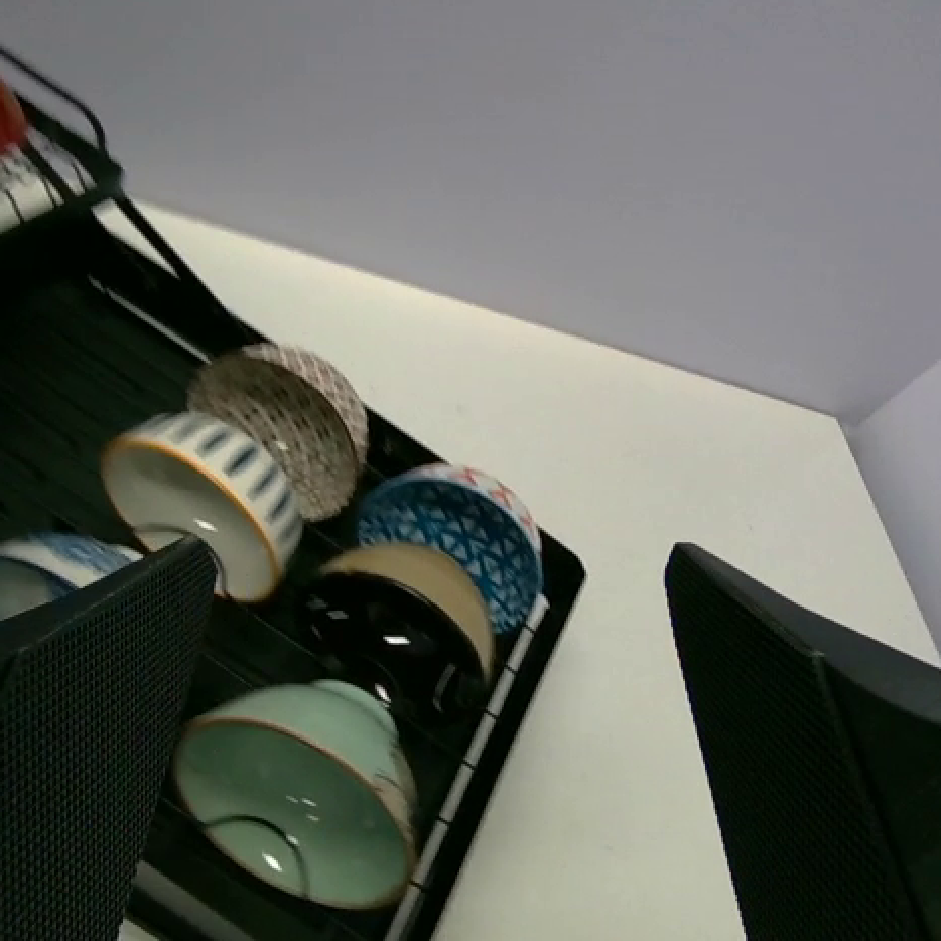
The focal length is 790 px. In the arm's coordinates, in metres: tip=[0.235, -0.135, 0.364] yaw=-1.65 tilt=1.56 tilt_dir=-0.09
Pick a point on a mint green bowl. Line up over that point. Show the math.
Mint green bowl: pixel (301, 790)
Going straight down, the gripper lands at: (155, 886)
Offset right in the image ≈ 0.050 m
Offset up in the image ≈ 0.035 m
Image right, in the arm's axes = (cos(yaw), sin(yaw)) = (cos(-1.65), sin(-1.65)) = (-0.079, -0.997)
Image up, in the arm's axes = (-sin(yaw), cos(yaw)) = (0.997, -0.079)
Move = offset right · image right + offset up · image up = 0.050 · (-0.079, -0.997) + 0.035 · (0.997, -0.079) = (0.031, -0.053) m
Goal = tip + move = (0.235, -0.135) + (0.031, -0.053) = (0.266, -0.188) m
Length of the move = √(0.031² + (-0.053)²) = 0.061 m
Lined up before the move (within 0.02 m)? 0.061 ≥ 0.02, so no
